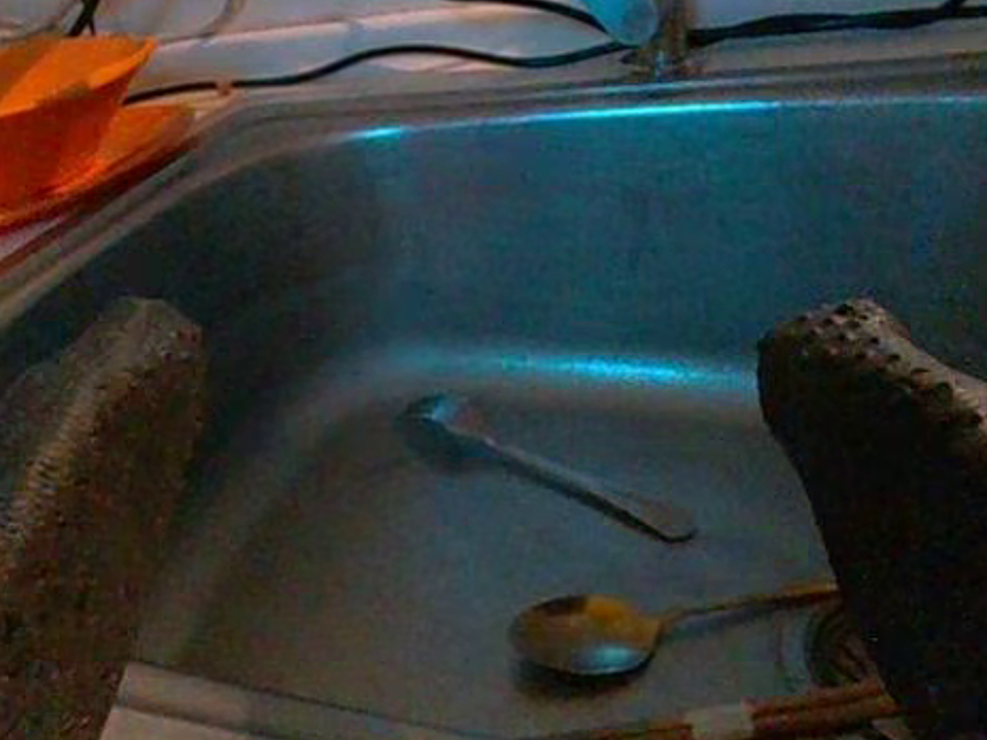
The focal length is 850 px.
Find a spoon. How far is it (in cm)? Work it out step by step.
Position in the image: (445, 419)
Edge pixels: (407, 409), (691, 517)
Apparent size = sqrt((691 - 407)^2 + (517 - 409)^2) = 304 px
Actual size: about 17.7 cm
Depth = focal length * actual size / apparent size = 850 * 17.7 / 304 = 49.5 cm
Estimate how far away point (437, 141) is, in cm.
49.6
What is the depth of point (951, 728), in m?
0.069
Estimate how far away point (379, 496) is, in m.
0.480
